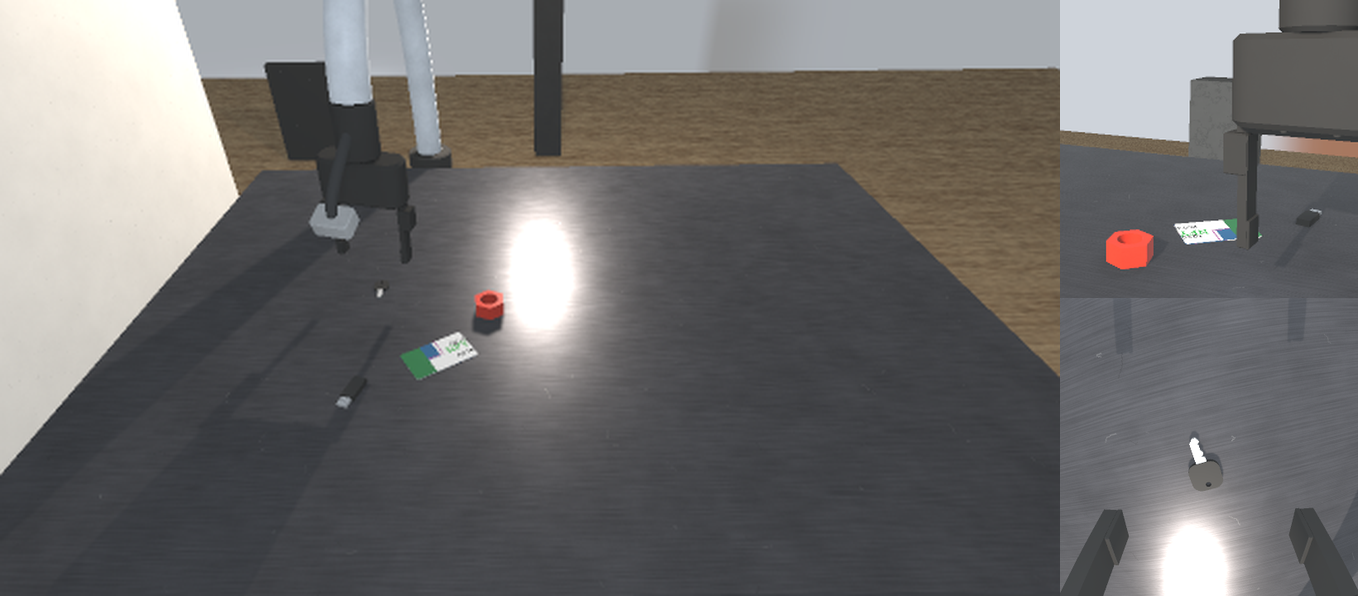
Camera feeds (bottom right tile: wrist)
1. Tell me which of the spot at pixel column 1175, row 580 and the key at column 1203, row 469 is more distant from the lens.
spot at pixel column 1175, row 580
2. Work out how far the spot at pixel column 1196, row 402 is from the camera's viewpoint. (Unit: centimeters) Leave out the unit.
14.7
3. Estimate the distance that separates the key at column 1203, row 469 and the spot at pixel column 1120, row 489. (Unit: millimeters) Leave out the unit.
66
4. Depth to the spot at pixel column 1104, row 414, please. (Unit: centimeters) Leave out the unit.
14.7
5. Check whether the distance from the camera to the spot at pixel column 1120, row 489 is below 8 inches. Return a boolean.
true
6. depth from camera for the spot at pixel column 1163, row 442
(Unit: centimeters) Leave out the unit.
15.7
